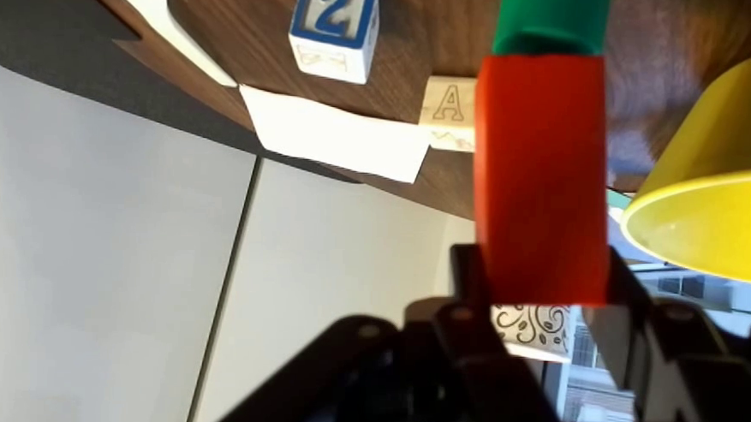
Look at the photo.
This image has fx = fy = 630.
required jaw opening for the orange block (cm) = 3
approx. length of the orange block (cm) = 6
